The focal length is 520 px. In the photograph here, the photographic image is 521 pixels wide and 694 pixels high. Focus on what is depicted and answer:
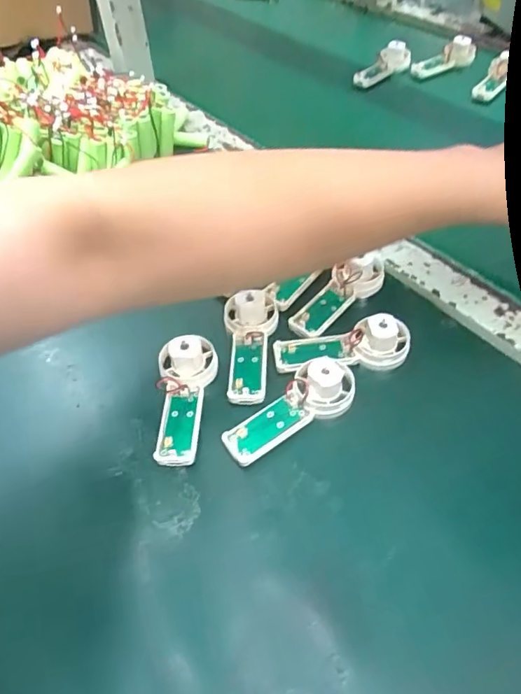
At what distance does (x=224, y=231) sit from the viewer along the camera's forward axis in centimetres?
29.6

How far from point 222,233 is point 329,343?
12.0cm

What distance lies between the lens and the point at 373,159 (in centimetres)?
30.4

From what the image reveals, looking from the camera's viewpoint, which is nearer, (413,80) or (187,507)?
(187,507)

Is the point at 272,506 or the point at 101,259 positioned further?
the point at 272,506

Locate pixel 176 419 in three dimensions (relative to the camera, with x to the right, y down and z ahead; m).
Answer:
(-0.054, 0.047, 0.332)

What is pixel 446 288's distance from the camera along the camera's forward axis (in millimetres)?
410

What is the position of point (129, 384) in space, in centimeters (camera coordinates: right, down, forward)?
(-10.4, 3.0, 41.1)

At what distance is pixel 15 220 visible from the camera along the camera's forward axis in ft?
0.769

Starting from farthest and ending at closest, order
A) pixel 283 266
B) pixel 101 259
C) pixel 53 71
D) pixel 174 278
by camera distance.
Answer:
pixel 53 71 → pixel 283 266 → pixel 174 278 → pixel 101 259

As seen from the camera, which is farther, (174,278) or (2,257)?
(174,278)

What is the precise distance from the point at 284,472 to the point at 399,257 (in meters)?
0.223

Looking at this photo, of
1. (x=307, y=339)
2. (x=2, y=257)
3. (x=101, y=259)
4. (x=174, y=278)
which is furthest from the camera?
(x=307, y=339)

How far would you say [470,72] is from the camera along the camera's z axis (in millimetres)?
692

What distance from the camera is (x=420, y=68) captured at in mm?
679

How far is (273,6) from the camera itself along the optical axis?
95.1 cm

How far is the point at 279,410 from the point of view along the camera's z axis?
0.330m

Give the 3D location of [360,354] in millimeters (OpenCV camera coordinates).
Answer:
(69, 5, 353)

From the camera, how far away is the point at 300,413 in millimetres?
327

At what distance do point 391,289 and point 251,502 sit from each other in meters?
0.213

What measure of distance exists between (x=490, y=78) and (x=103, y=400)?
60.7cm

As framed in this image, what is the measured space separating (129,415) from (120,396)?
18mm

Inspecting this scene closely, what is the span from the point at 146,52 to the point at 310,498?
2.049 feet
